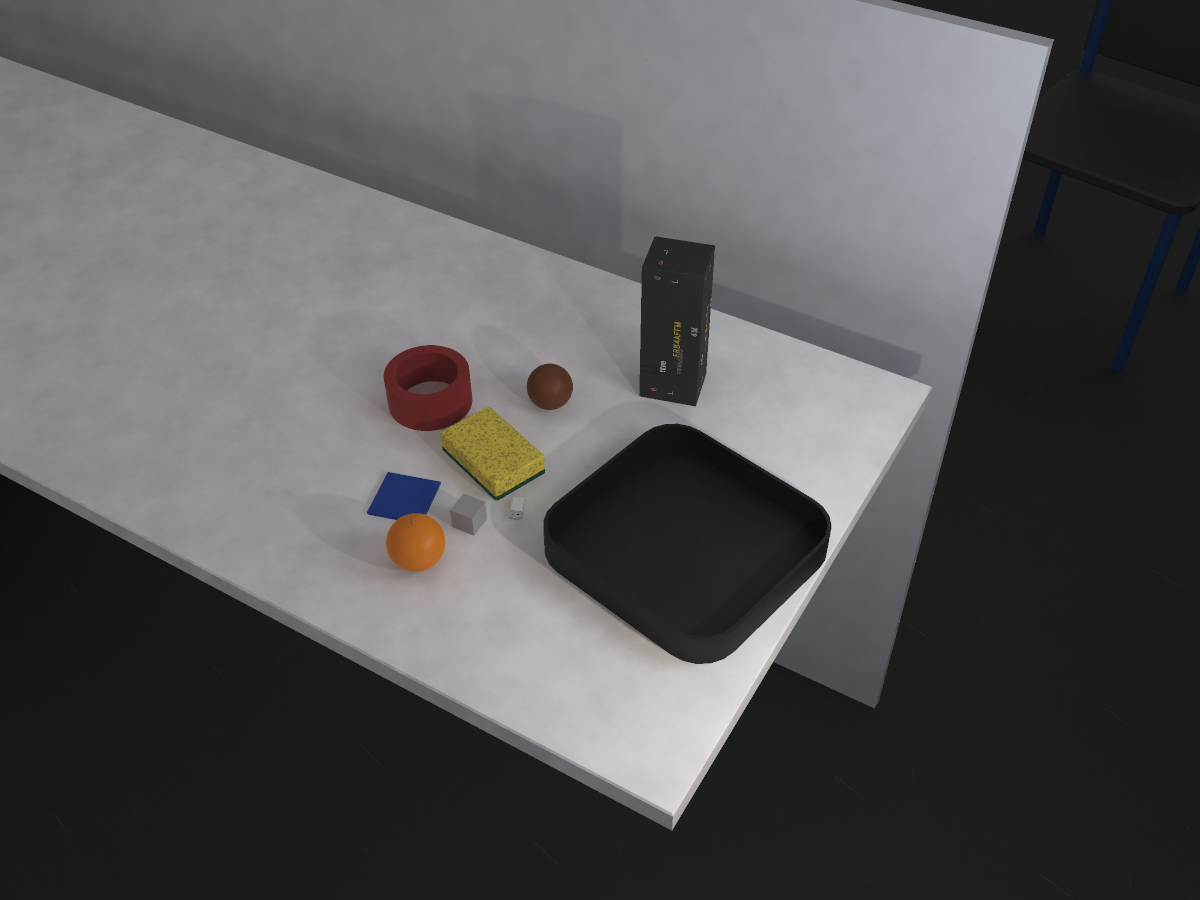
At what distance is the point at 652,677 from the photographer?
4.168 feet

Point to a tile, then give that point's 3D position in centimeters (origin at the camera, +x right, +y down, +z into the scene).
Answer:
[403,496], at (-22.6, 5.3, 144.4)

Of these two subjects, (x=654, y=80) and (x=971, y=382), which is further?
(x=971, y=382)

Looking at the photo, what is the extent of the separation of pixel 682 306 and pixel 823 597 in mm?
864

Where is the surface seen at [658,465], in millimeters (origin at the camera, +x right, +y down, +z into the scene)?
(69, 18, 1477)

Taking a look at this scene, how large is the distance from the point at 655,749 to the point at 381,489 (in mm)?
459

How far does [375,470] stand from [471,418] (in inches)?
5.05

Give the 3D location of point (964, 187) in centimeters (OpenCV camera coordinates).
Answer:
(44.1, -31.7, 152.0)

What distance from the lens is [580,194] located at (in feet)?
6.091

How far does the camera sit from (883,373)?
159.2 cm

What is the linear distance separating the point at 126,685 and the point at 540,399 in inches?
48.65

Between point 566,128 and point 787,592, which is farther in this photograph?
point 566,128

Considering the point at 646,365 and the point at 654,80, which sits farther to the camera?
the point at 654,80

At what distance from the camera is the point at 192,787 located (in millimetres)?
2167

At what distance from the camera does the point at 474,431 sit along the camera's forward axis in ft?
4.860

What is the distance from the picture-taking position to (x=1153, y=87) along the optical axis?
381.6 cm

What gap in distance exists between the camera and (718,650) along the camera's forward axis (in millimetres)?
1270

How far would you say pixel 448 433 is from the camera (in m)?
1.479
